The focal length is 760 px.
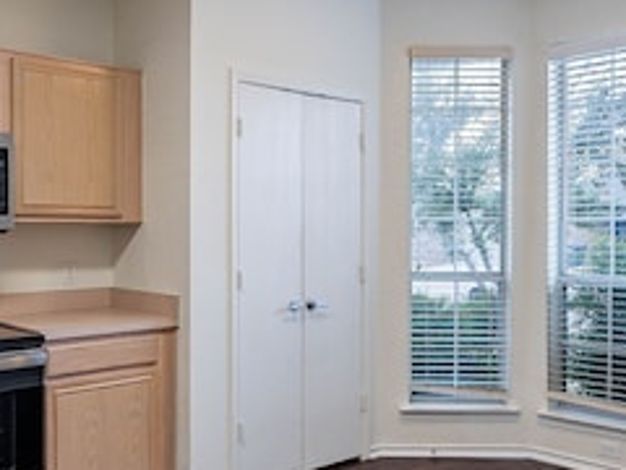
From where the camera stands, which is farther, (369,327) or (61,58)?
(369,327)

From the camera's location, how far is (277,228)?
3925mm

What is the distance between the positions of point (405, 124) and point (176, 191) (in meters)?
1.53

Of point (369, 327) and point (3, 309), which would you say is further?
point (369, 327)

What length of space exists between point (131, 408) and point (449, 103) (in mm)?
2464

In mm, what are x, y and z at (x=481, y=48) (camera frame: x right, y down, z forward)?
(970, -1075, 4423)

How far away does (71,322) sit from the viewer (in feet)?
11.5

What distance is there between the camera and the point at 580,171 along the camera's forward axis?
167 inches

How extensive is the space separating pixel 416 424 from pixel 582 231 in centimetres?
146

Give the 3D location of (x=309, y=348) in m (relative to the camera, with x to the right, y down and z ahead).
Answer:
(-0.02, 0.61, 4.08)

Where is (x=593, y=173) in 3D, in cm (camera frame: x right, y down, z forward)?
(153, -33, 418)

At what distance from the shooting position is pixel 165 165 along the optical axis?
12.1 feet

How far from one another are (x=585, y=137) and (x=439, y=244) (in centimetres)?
100

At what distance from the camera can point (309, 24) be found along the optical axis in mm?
4053

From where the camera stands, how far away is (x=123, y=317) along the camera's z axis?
3687 mm

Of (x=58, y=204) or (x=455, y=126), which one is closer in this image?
(x=58, y=204)

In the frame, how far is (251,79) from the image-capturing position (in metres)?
3.78

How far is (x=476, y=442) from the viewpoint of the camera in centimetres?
446

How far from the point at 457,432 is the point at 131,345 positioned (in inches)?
80.5

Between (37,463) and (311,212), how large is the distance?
182 cm

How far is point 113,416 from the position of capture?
343 centimetres
